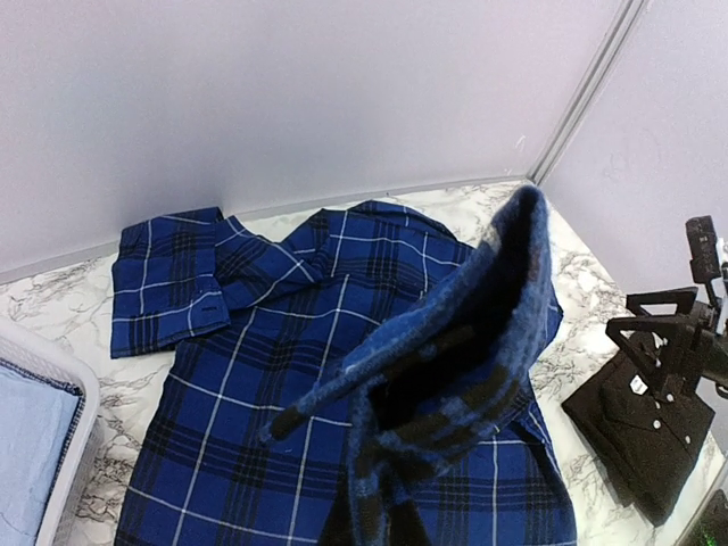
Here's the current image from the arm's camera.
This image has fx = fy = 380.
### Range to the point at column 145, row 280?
16.4 inches.

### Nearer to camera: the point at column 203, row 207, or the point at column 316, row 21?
The point at column 316, row 21.

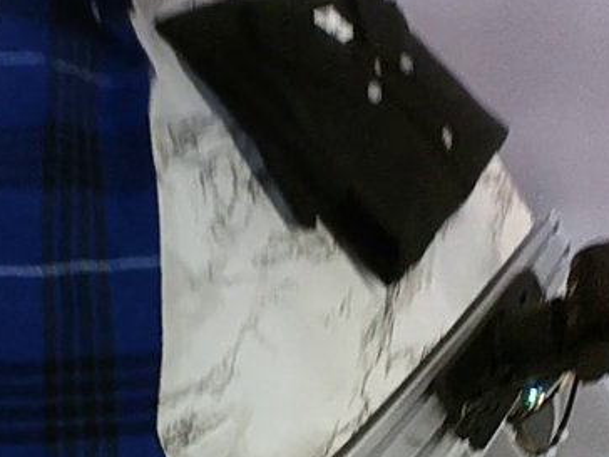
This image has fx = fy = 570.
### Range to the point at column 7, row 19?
11.3 inches.

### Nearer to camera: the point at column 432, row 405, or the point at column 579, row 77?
The point at column 432, row 405.

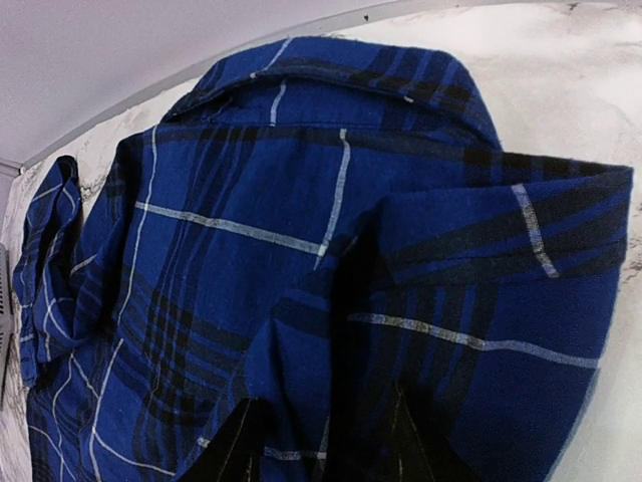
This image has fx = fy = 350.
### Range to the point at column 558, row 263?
2.7 inches.

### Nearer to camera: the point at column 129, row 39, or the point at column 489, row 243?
The point at column 489, row 243.

